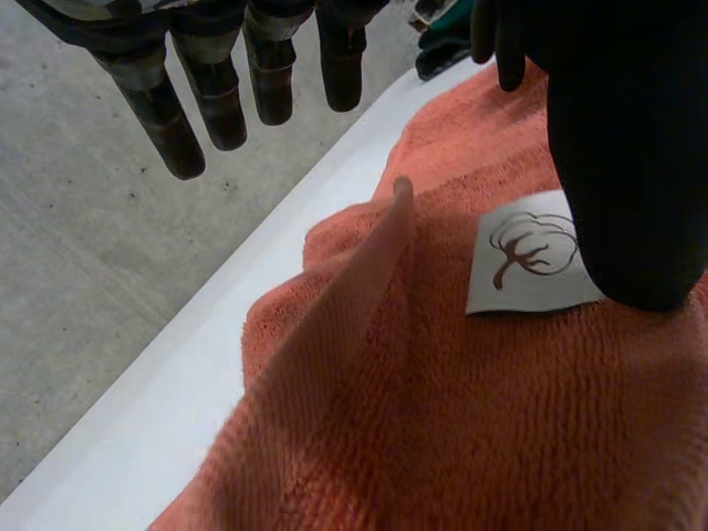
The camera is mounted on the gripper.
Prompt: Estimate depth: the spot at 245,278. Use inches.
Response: 18.7 in.

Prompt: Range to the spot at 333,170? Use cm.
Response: 58.9 cm.

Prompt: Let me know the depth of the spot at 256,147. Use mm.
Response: 698 mm.

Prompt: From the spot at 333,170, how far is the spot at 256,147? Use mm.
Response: 180 mm.

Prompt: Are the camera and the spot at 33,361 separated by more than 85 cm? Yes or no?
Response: No.

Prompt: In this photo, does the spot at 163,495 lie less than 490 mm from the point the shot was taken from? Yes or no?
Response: Yes.

